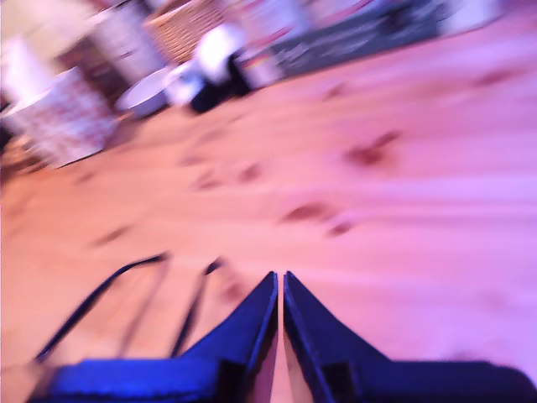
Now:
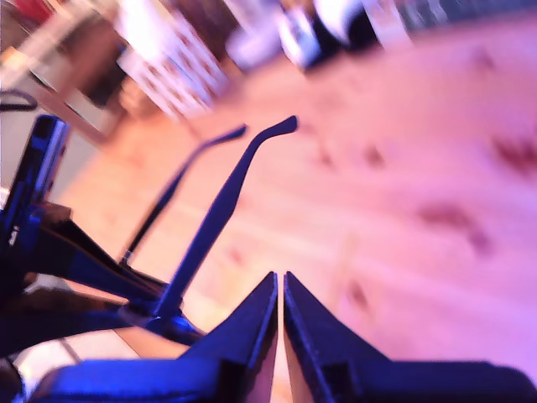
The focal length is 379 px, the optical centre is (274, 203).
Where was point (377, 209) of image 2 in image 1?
[253, 217]
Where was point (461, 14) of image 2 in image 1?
[321, 55]
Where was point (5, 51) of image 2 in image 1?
out of view
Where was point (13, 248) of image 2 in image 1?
out of view
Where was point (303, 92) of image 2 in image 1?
[189, 131]
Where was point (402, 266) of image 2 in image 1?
[273, 263]
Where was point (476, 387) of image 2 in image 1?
on the gripper
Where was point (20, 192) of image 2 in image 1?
moved
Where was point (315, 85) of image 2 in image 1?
[201, 123]
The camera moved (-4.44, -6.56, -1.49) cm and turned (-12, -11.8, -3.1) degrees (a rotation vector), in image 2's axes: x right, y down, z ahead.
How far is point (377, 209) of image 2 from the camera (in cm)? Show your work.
In image 1: (253, 217)
Lens distortion: small
Without the rotation = (253, 217) rotated by (12, 11.8, 3.1) degrees = (333, 137)
Shift in y = 137 - 209 = -72 px
Pixels from centre = 137 - 203 = -66 px
Depth = (focal length * move down - pixels from centre * move ahead) / shift = (379 * (-6.56) - (-66) * (-1.49)) / (-72) = (-2486.24 - 98.34) / (-72) = -2584.58 / (-72) = 35.9 cm
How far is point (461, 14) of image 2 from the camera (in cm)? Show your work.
In image 1: (321, 55)
Lens distortion: small
Without the rotation = (321, 55) rotated by (12, 11.8, 3.1) degrees = (427, -52)
Shift in y = -52 - 14 = -66 px
Pixels from centre = -52 - 203 = -255 px
Depth = (focal length * move down - pixels from centre * move ahead) / shift = (379 * (-6.56) - (-255) * (-1.49)) / (-66) = (-2486.24 - 379.95) / (-66) = -2866.19 / (-66) = 43.4 cm
